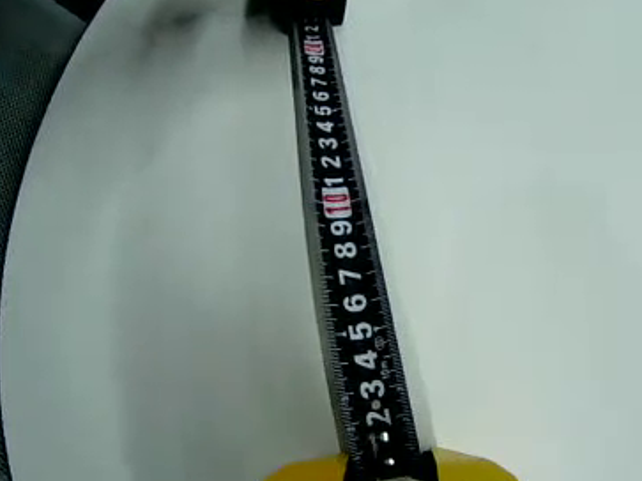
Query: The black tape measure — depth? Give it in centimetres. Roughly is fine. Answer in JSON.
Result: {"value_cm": 13}
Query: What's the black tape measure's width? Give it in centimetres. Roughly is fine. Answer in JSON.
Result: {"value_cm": 2}
